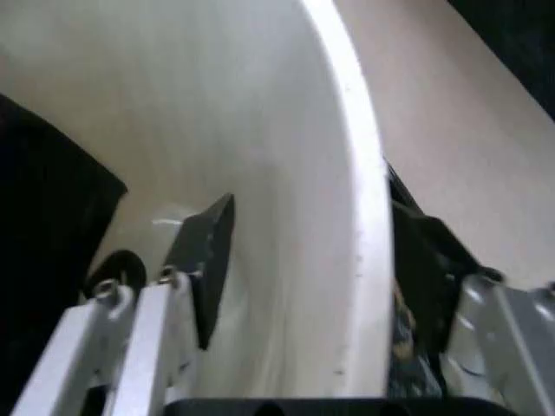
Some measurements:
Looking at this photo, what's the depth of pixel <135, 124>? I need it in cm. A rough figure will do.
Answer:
Approx. 21 centimetres
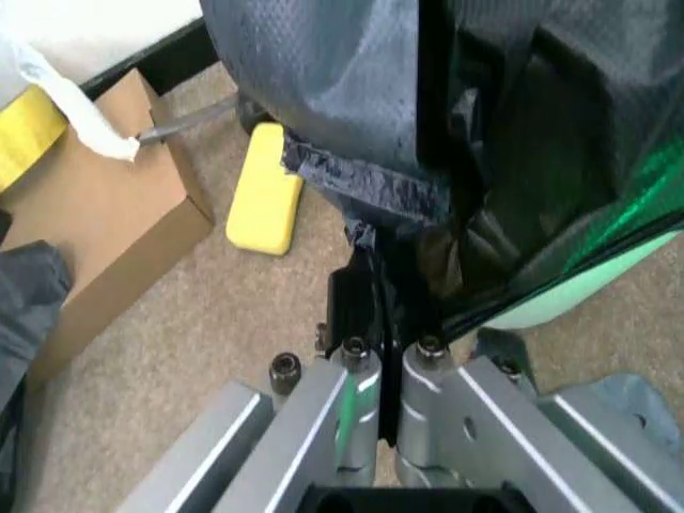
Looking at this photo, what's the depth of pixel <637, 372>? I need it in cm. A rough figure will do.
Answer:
Approx. 28 centimetres
